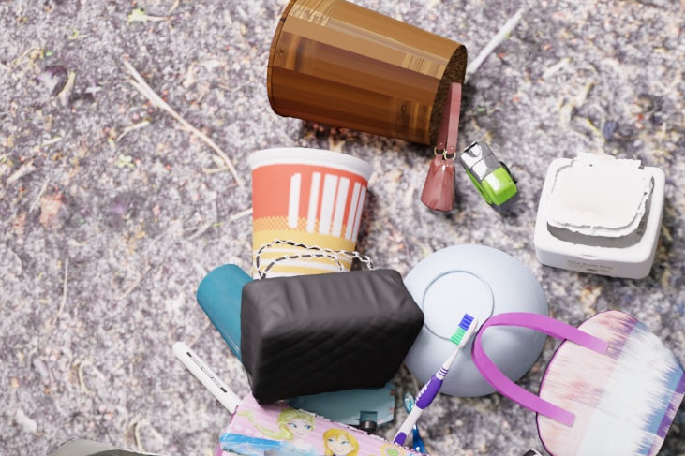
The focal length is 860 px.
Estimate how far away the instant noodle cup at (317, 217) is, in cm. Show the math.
Opposite edges: (304, 147), (304, 274)
True size: about 12.7 cm
Apparent size = 274 - 147 = 127 px
Depth = focal length * true size / apparent size = 860 * 12.7 / 127 = 86.0 cm
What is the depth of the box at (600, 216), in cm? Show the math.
Opposite edges: (537, 205), (661, 224)
True size: about 11.2 cm
Apparent size = sqrt((661 - 537)^2 + (224 - 205)^2) = 125 px
Depth = focal length * true size / apparent size = 860 * 11.2 / 125 = 77.1 cm
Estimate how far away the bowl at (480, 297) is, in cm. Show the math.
Opposite edges: (476, 244), (476, 396)
True size: about 14.3 cm
Apparent size = 396 - 244 = 152 px
Depth = focal length * true size / apparent size = 860 * 14.3 / 152 = 80.9 cm
